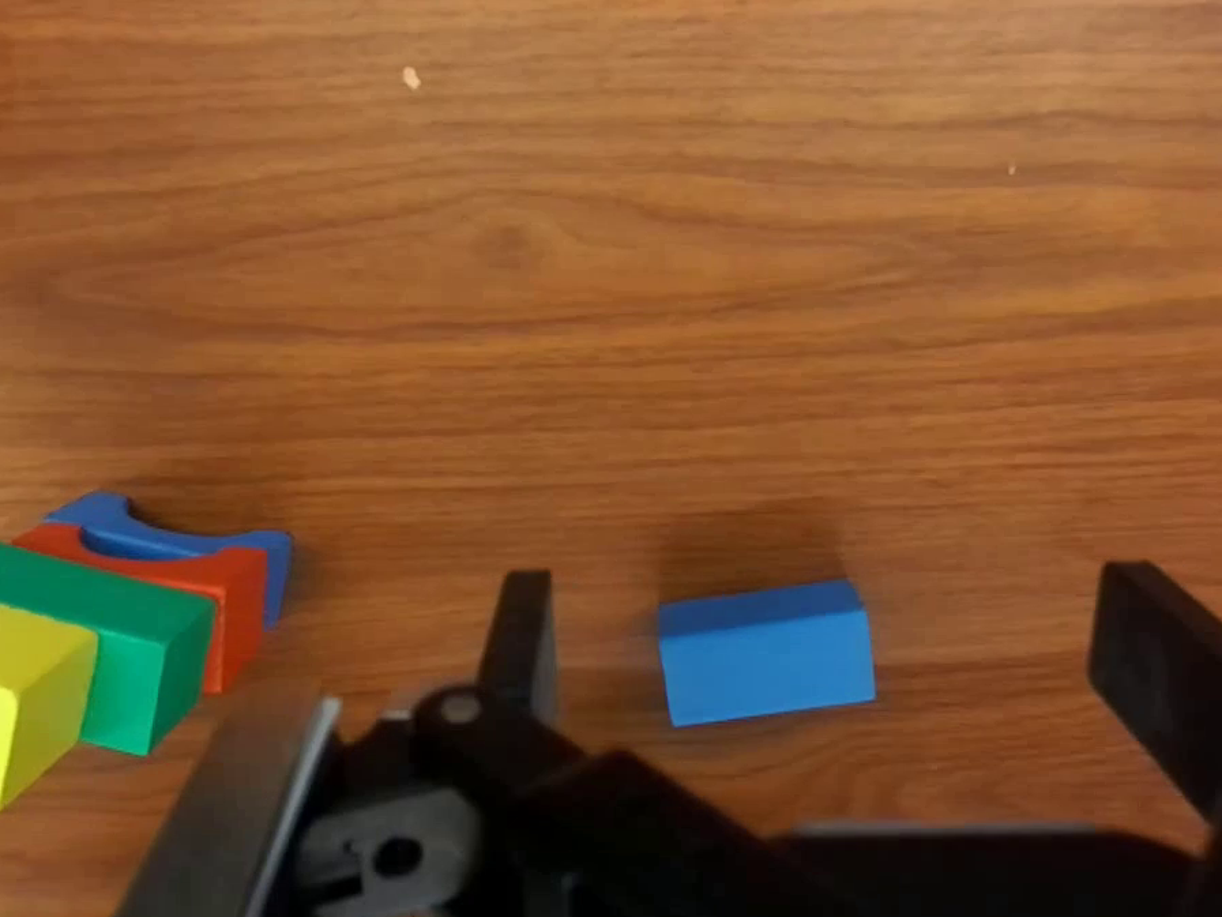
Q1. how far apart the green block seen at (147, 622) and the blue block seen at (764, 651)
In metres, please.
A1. Approximately 0.157 metres.

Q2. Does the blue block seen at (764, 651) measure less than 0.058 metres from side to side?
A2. Yes.

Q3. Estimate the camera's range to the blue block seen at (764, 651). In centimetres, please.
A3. Approximately 28.4 centimetres.

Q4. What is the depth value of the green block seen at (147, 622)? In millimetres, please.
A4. Approximately 226 millimetres.

